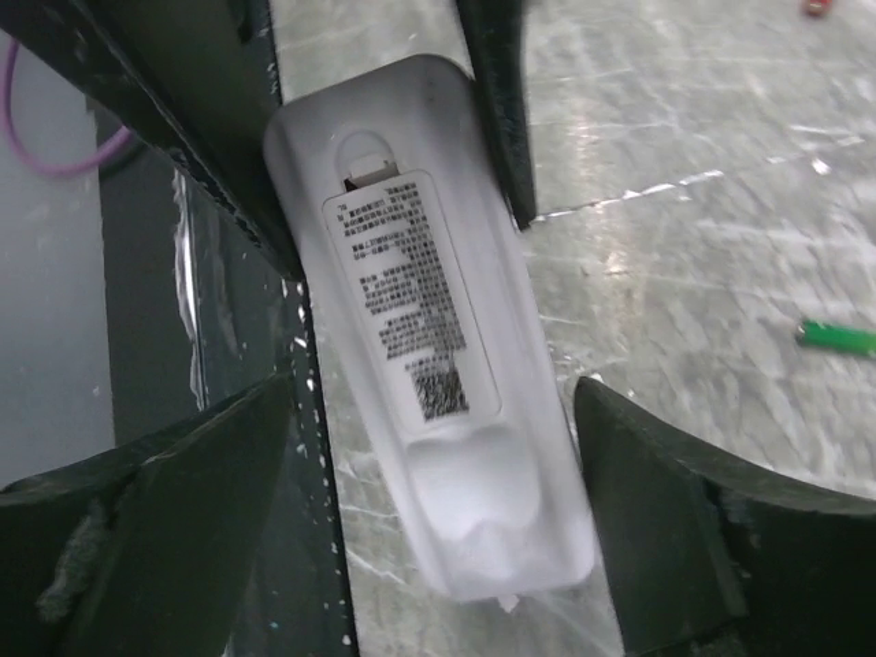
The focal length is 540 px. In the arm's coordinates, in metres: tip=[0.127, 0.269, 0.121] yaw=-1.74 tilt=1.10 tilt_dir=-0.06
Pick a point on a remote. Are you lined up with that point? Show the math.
Remote: pixel (426, 330)
Going straight down, the gripper lands at: (428, 392)
Offset right in the picture ≈ 0.007 m
Offset up in the picture ≈ 0.010 m
Picture right, in the arm's axes = (cos(yaw), sin(yaw)) = (cos(-1.74), sin(-1.74)) = (-0.168, -0.986)
Picture up, in the arm's axes = (-sin(yaw), cos(yaw)) = (0.986, -0.168)
Move = offset right × picture right + offset up × picture up = 0.007 × (-0.168, -0.986) + 0.010 × (0.986, -0.168) = (0.009, -0.009) m
Target = tip + move = (0.127, 0.269) + (0.009, -0.009) = (0.136, 0.260) m
Distance to move = √(0.009² + (-0.009)²) = 0.013 m
Lined up (within 0.02 m)? 0.013 < 0.02, so yes
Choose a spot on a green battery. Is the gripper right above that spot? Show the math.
Green battery: pixel (838, 336)
Going straight down, the gripper lands at: (428, 392)
Offset right in the picture ≈ 0.151 m
Offset up in the picture ≈ 0.031 m
Picture right, in the arm's axes = (cos(yaw), sin(yaw)) = (cos(-1.74), sin(-1.74)) = (-0.168, -0.986)
Picture up, in the arm's axes = (-sin(yaw), cos(yaw)) = (0.986, -0.168)
Move = offset right × picture right + offset up × picture up = 0.151 × (-0.168, -0.986) + 0.031 × (0.986, -0.168) = (0.005, -0.154) m
Target = tip + move = (0.127, 0.269) + (0.005, -0.154) = (0.132, 0.115) m
Distance to move = √(0.005² + (-0.154)²) = 0.154 m
Lined up (within 0.02 m)? 0.154 ≥ 0.02, so no
